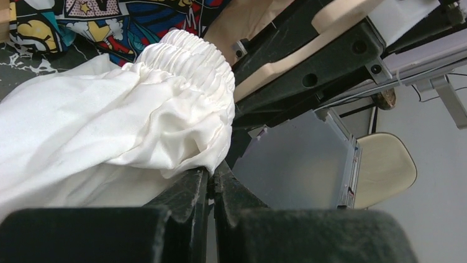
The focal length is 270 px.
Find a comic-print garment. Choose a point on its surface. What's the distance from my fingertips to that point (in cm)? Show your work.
Where the fingertips would meet: at (210, 152), depth: about 14.9 cm
Comic-print garment: at (119, 6), depth: about 44.9 cm
Ahead = object depth - fingertip depth = 44.9 - 14.9 = 30.0 cm
Right of the fingertips: about -15.8 cm
Down from the fingertips: about -21.0 cm
Straight-line distance = sqrt(ahead^2 + right^2 + down^2) = sqrt(30.0^2 + (-15.8)^2 + (-21.0)^2) = 39.9 cm
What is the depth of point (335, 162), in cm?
86.1
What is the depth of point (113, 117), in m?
0.122
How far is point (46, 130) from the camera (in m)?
0.115
